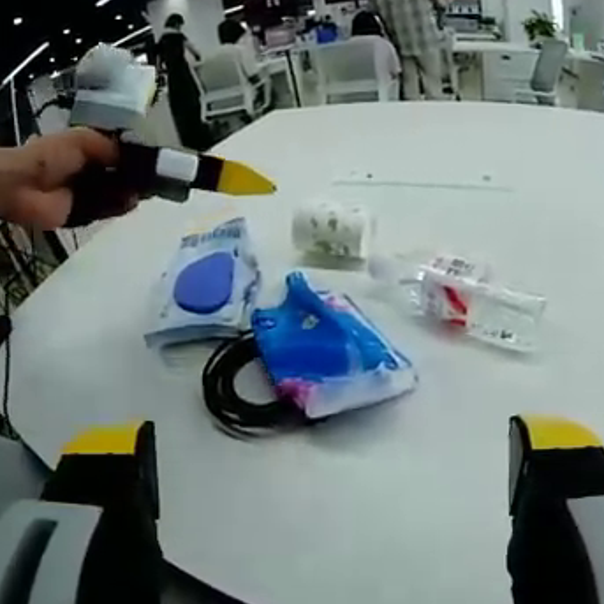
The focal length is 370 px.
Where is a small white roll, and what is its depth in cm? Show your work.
Location: (333, 229)
Endpoints: (292, 223), (371, 234)
Span in pixels = sqrt((371 - 292)^2 + (234 - 223)^2) = 80 px
Physical span: about 9.0 cm
Distance from the camera = focal length * physical span / span in pixels = 370 * 9.0 / 80 = 41.6 cm
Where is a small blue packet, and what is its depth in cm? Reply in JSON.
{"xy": [205, 294], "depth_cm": 39.6}
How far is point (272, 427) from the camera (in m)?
0.27
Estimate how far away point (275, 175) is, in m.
0.69
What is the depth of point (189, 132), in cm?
349.0
